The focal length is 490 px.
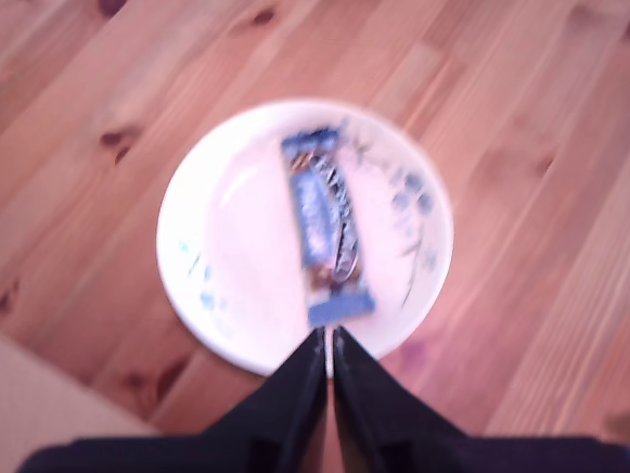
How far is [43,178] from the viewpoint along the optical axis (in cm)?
37.9

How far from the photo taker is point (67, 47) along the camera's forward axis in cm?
41.5

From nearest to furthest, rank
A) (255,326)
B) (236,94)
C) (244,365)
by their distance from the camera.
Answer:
(244,365), (255,326), (236,94)

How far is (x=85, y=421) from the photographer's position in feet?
0.70

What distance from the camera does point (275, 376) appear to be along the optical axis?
101 millimetres

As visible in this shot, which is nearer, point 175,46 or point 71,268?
point 71,268

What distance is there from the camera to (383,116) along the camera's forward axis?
39.0 cm

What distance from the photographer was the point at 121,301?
1.144 ft

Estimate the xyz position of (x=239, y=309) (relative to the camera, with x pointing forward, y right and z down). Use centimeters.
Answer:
(33.4, -5.2, 5.0)

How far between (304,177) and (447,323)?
0.14 m

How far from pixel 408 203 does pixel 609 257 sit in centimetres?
14.9

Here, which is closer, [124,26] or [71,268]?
[71,268]

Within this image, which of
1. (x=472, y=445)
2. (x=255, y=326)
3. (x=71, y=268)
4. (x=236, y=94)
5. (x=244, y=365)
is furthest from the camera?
(x=236, y=94)

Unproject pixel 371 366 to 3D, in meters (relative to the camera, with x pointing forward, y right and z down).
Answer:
(0.105, 0.012, 0.028)

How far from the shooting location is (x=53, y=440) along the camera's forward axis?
0.676 feet

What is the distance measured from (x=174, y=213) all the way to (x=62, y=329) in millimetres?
114

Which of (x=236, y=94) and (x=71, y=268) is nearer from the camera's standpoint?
(x=71, y=268)

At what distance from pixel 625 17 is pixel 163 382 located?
0.47 meters

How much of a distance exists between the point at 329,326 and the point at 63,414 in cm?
16.9

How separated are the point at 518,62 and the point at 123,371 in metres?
0.38

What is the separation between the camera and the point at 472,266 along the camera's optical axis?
352 millimetres

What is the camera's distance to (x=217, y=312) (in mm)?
325

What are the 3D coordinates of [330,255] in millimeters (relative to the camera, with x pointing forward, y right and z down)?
(329, 10, 13)
